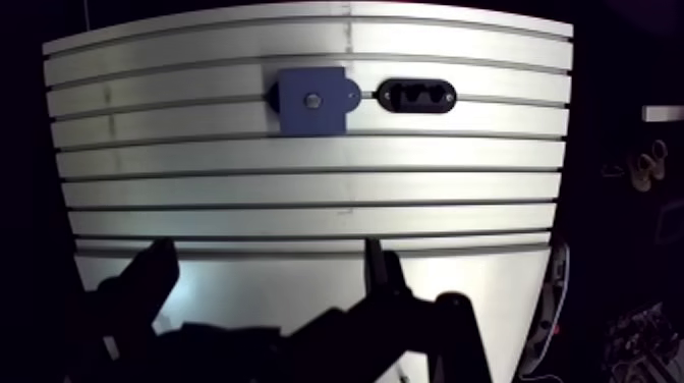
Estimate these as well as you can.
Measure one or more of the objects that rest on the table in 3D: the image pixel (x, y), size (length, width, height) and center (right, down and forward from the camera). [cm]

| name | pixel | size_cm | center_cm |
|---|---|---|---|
| blue square block | [312, 102] | [9.4, 7.6, 7.1] | [-2.4, -11.1, 45.9] |

